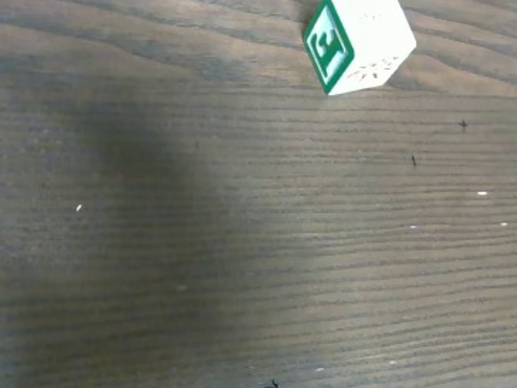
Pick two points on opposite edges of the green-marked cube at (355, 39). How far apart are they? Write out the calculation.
Real size ≈ 4.5 cm
Edges: (305, 49), (411, 28)
Apparent size = √((411 − 305)² + (49 − 28)²) = 108 px
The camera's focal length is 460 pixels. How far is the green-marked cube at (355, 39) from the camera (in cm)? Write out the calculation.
Distance from the camera = focal length × real size ÷ apparent size = 460 × 4.5 ÷ 108 = 19.2 cm
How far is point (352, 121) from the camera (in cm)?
20.3
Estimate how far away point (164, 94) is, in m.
0.177
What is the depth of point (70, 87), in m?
0.166
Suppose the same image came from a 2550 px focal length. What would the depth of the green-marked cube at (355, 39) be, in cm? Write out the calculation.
Distance from the camera = focal length × real size ÷ apparent size = 2550 × 4.5 ÷ 108 = 106.2 cm
